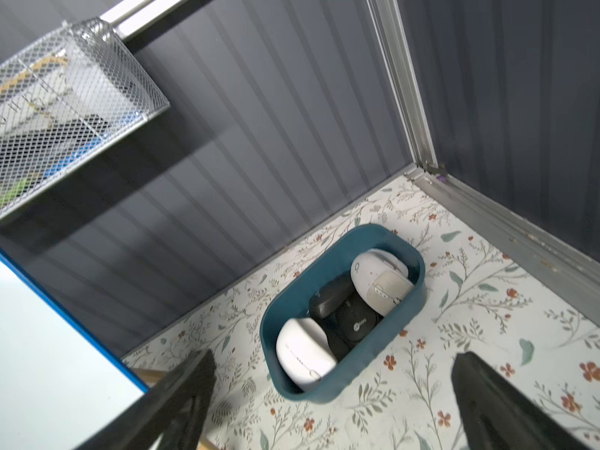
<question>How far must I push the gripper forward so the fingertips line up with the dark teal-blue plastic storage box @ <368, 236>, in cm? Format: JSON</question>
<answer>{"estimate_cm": 31.8}</answer>
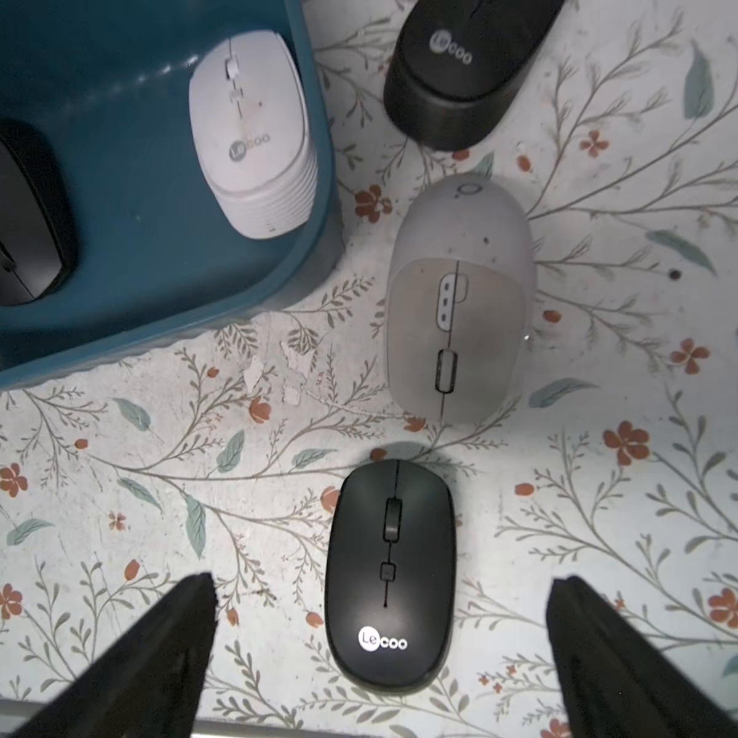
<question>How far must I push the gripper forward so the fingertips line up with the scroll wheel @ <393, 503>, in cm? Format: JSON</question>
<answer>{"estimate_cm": 7.7}</answer>
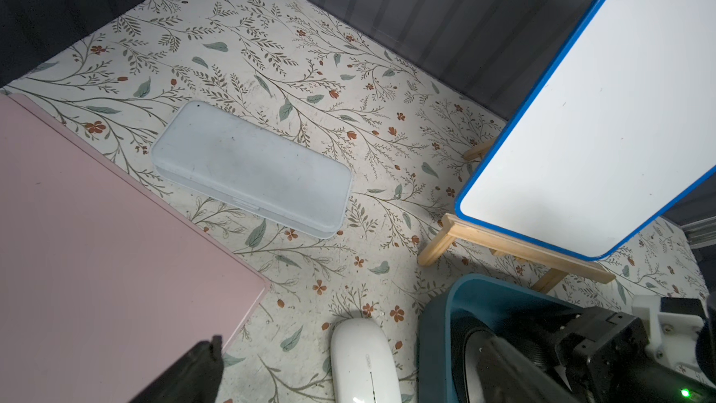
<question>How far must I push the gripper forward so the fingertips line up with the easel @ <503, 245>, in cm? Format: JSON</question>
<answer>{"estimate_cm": 17.5}</answer>
